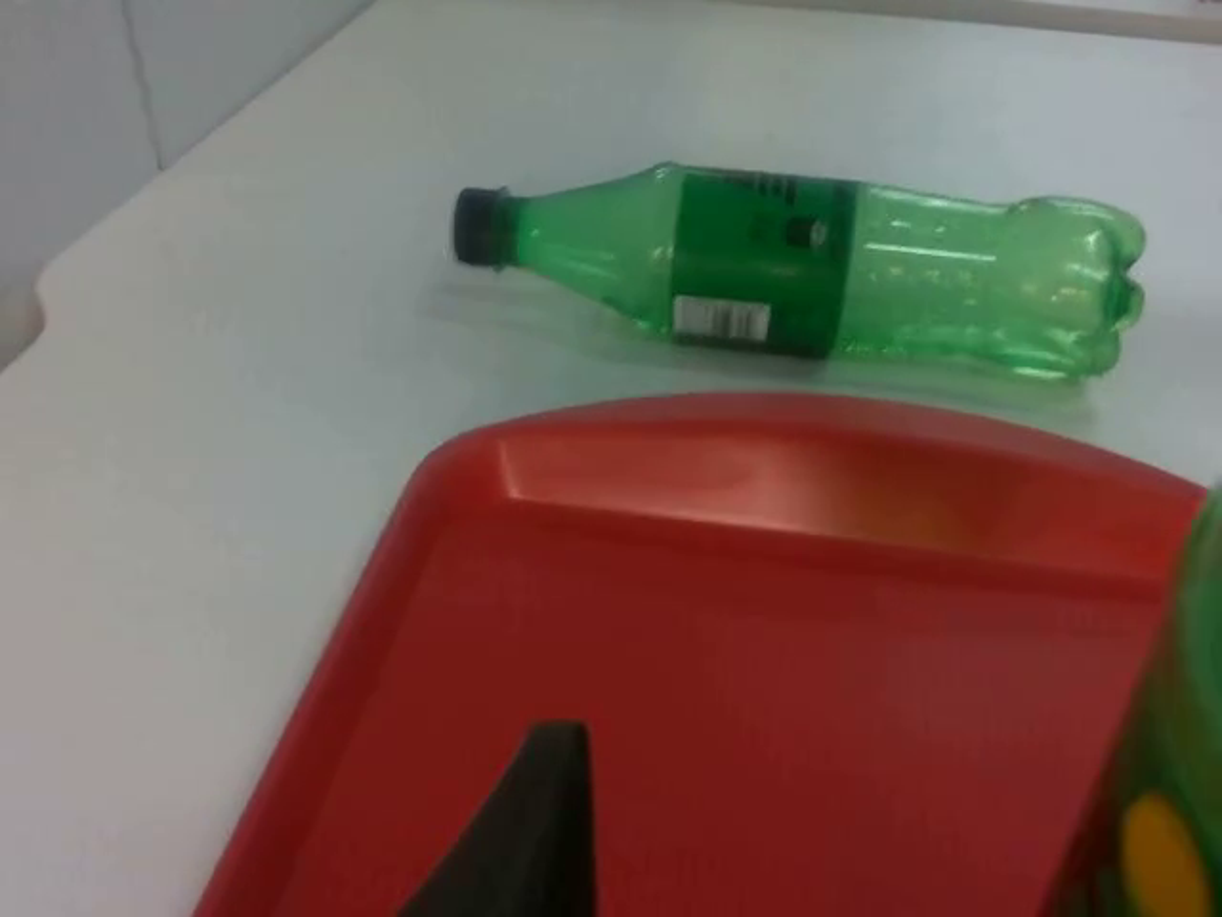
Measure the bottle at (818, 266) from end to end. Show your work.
Real span ≈ 23.5 cm
Edge pixels: (454, 235), (1141, 295)
Span in pixels = √((1141 - 454)² + (295 - 235)²) = 690 px
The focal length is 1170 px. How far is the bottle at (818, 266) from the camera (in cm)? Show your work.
Distance = focal length × real span / span in pixels = 1170 × 23.5 / 690 = 39.8 cm
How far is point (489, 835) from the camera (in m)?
0.093
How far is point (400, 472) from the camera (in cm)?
36.2
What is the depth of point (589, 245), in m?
0.411
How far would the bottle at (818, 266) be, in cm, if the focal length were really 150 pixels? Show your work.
Distance = focal length × real span / span in pixels = 150 × 23.5 / 690 = 5.1 cm
